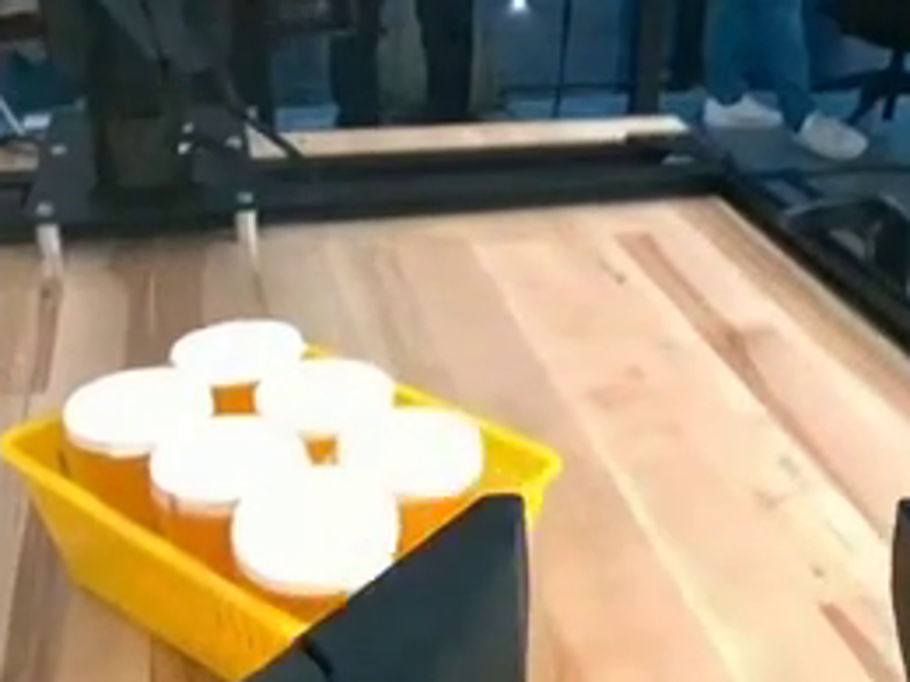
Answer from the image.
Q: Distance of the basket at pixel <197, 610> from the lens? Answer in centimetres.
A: About 33.3 cm.
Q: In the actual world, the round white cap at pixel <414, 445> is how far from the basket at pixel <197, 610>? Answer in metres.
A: About 0.079 m.
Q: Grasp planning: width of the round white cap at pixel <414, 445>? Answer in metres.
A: About 0.044 m.
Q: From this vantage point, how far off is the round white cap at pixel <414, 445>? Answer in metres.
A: About 0.357 m.
